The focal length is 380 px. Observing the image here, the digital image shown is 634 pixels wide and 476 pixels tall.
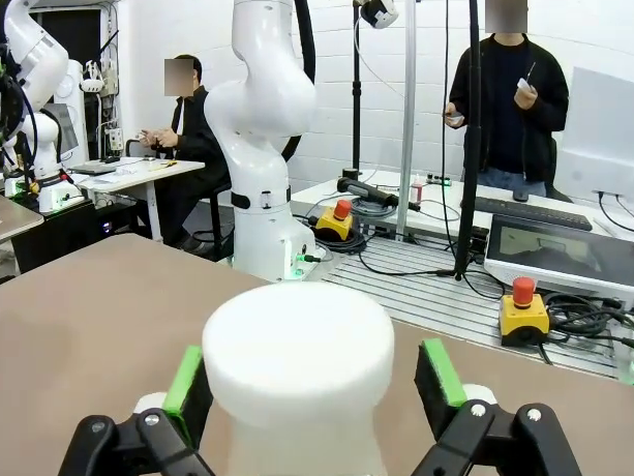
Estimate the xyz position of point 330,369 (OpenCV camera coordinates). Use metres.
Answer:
(0.004, 0.035, 0.096)

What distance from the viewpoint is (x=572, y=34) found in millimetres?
1672

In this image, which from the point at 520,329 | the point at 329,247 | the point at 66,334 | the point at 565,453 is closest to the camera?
the point at 565,453

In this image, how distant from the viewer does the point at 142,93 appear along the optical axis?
3780 mm

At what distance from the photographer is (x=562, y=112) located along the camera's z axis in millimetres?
1185

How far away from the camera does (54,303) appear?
0.412 m

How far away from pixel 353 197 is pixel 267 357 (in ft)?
3.380

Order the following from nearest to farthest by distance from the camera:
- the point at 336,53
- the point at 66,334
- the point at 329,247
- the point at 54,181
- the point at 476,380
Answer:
the point at 476,380, the point at 66,334, the point at 329,247, the point at 54,181, the point at 336,53

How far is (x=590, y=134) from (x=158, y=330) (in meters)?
1.101

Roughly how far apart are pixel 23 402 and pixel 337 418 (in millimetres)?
337

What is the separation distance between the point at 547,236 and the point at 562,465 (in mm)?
928

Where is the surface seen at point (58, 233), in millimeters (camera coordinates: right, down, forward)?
(-1116, -27, 1351)

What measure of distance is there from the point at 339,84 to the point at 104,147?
334.0 centimetres

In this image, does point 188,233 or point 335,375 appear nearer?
point 335,375

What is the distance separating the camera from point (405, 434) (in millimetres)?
249

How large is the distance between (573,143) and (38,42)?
3.945ft

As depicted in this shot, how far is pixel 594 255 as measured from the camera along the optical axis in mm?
720

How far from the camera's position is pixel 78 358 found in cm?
31.8

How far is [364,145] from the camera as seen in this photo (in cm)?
264.4

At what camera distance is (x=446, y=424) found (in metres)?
0.102

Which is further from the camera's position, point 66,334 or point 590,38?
point 590,38

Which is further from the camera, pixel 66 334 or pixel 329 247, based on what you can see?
pixel 329 247

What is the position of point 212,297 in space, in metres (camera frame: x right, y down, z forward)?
(-0.127, 0.072, 0.440)
